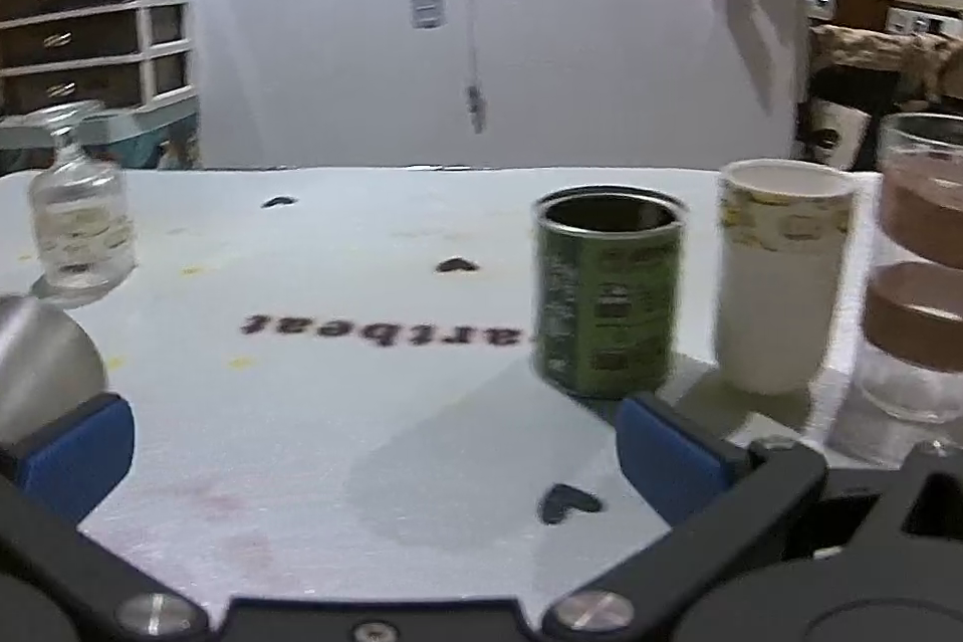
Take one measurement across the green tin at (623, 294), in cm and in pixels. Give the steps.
Real span ≈ 6.7 cm
Edges: (534, 294), (679, 294)
Span in the image = 679 - 534 = 145 px
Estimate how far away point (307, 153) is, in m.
1.394
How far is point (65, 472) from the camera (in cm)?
10.2
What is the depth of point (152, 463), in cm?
30.2
